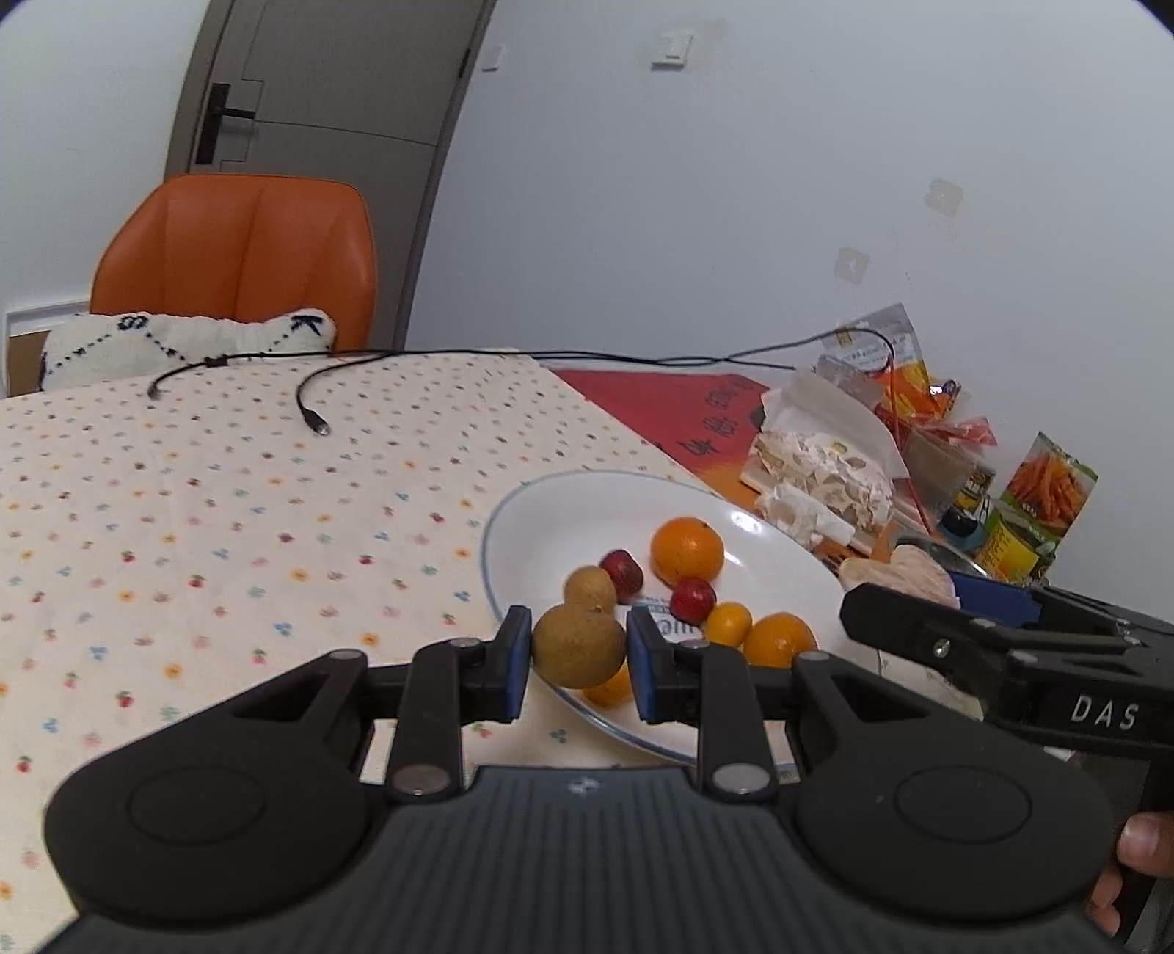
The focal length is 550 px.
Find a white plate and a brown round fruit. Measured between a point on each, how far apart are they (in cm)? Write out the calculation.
White plate: at (556, 525), depth: about 28.9 cm
Brown round fruit: at (577, 643), depth: about 14.1 cm
Offset across the image: about 2.6 cm
Depth offset = 28.9 - 14.1 = 14.8 cm
Total distance = sqrt(offset across the image^2 + depth offset^2) = sqrt(2.6^2 + 14.8^2) = 15.0 cm
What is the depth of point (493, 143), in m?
1.31
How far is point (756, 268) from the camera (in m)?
0.87
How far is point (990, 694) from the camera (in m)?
0.10
